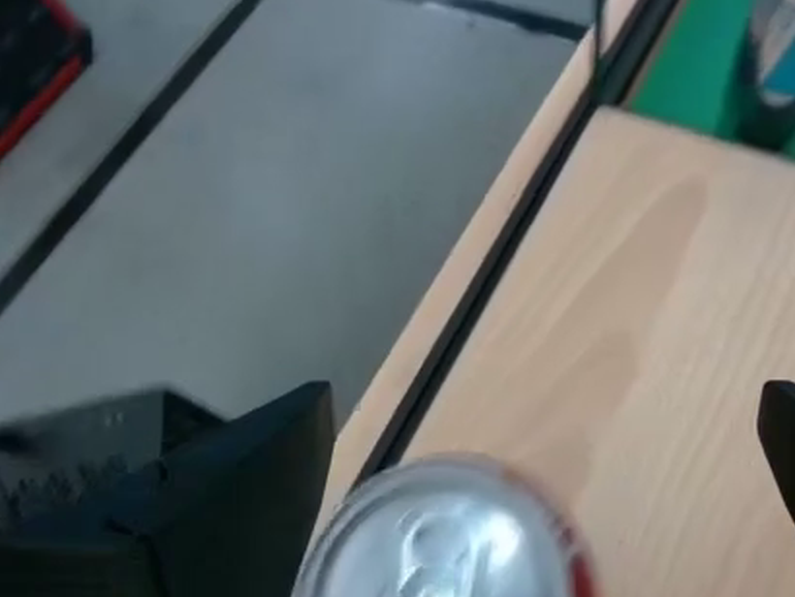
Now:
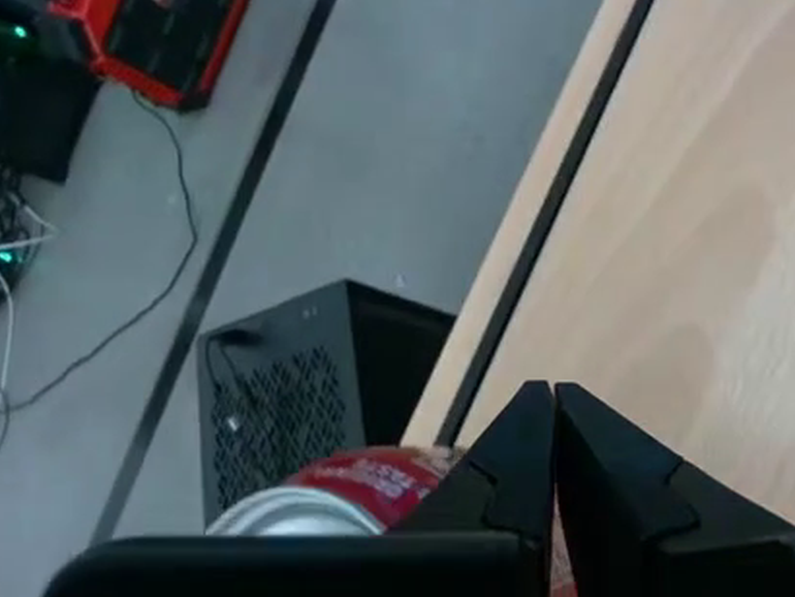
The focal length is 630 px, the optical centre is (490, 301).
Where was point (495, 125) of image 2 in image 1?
[320, 257]
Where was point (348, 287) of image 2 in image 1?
[164, 398]
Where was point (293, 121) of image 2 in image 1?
[95, 215]
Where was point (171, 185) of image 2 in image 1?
out of view
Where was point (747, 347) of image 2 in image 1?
[618, 446]
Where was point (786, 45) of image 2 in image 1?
[643, 237]
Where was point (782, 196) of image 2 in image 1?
[642, 339]
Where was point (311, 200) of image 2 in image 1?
[99, 301]
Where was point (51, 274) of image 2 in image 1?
out of view
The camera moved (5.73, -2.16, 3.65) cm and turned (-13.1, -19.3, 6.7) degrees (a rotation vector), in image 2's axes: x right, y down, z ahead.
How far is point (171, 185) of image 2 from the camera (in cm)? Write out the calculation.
Same point in image 1: out of view, so can't triangulate
Estimated depth ~ 182.4 cm
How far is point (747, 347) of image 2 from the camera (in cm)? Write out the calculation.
Same point in image 1: (618, 446)
Lens distortion: small
Without the rotation = (618, 446) rotated by (13.1, 19.3, -6.7) degrees = (869, 277)
Parallax in x = 869 - 747 = 122 px
Pixels from centre = 869 - 490 = 379 px
Depth = (focal length * move right - pixels from centre * move ahead) / parallax = (630 * 5.73 - 379 * 3.65) / 122 = (3609.9 - 1383.35) / 122 = 2226.55 / 122 = 18.3 cm
